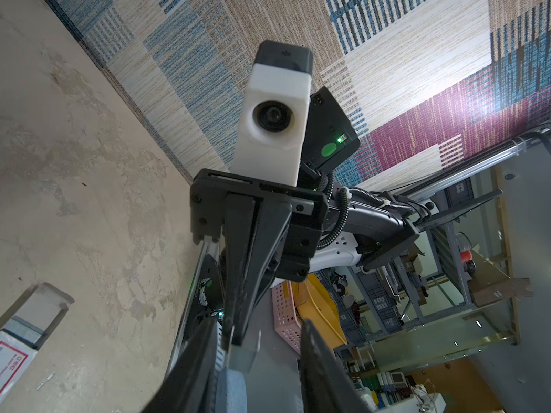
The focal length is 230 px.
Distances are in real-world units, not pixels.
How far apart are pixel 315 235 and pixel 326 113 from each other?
0.336 feet

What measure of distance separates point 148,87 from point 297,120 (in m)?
0.612

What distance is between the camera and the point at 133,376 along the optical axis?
0.299m

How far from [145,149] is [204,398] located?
0.560m

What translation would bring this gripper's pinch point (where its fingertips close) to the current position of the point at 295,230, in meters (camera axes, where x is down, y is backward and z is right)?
(-0.031, -0.084, 0.023)

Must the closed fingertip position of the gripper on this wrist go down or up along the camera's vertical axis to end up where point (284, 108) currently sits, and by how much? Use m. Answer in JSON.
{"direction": "up", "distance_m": 0.094}

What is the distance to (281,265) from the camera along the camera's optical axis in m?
0.184

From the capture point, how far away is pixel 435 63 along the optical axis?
0.579m

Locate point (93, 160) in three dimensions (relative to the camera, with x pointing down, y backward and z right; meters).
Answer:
(-0.075, -0.374, -0.317)

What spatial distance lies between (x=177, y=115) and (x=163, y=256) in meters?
0.363

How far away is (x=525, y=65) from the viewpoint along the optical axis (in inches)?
23.73

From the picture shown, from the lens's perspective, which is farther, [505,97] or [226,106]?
[505,97]

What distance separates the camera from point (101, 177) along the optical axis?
0.377 meters

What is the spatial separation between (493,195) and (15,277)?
3.160 ft

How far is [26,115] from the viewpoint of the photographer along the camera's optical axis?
29.8 centimetres

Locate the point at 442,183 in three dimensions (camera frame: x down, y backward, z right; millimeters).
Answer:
(-68, -750, 505)

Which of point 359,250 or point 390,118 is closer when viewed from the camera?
point 359,250

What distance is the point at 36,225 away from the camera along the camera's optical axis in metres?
0.261

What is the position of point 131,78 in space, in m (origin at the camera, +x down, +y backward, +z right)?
(-0.305, -0.552, -0.369)

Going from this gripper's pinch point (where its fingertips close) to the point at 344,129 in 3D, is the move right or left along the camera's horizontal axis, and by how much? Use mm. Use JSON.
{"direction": "right", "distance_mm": 70}

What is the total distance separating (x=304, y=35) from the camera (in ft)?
1.722

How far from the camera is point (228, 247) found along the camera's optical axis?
0.429ft

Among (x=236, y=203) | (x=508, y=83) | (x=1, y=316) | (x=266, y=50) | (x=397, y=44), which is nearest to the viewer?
(x=266, y=50)

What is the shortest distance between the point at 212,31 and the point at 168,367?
635 millimetres

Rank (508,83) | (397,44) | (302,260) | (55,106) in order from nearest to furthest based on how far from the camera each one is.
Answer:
1. (302,260)
2. (55,106)
3. (397,44)
4. (508,83)

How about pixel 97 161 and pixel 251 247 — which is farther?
pixel 97 161

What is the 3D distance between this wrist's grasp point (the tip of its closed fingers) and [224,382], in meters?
0.408
